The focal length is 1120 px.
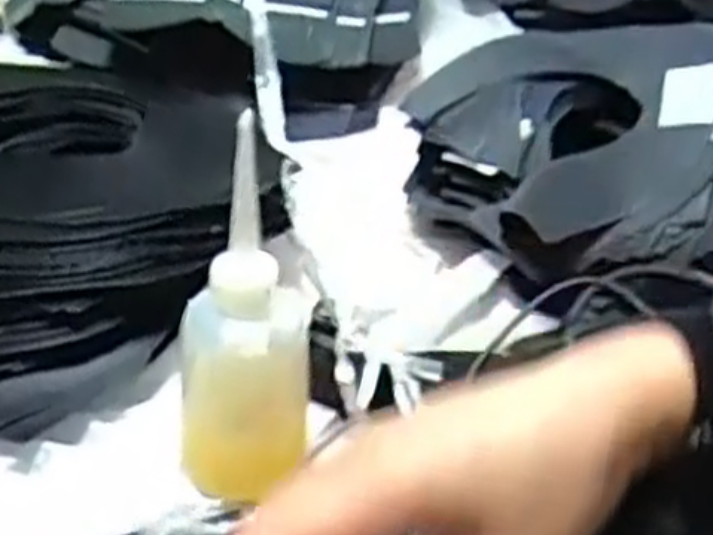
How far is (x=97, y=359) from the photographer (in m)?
0.562

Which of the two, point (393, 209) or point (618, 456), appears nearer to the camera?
point (618, 456)

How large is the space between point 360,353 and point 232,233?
0.094 m

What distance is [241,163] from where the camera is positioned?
1.538 ft

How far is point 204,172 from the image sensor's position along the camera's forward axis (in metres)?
0.642

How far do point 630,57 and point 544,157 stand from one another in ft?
0.340

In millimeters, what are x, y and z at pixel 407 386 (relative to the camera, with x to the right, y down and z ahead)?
(24, 57, 535)

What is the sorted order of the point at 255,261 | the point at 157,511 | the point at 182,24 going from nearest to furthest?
the point at 255,261 → the point at 157,511 → the point at 182,24

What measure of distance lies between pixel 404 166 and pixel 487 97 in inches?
4.68

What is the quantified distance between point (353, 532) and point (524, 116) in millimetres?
422

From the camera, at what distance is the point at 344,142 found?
777mm

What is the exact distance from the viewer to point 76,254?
21.93 inches

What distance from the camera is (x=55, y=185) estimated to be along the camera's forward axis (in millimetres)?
570

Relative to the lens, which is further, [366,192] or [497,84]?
[366,192]

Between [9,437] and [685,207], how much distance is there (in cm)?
38.0

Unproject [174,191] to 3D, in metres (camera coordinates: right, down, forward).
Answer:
(-0.099, -0.042, 0.606)

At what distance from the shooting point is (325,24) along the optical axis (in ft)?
2.524

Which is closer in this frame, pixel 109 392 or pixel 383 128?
pixel 109 392

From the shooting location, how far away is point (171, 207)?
584mm

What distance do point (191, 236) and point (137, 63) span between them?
26.3 centimetres

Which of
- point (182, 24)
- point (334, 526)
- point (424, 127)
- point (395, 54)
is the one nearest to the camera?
point (334, 526)

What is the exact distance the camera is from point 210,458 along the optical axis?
0.532 metres

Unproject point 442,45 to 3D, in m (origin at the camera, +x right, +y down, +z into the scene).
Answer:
(0.072, -0.186, 0.939)
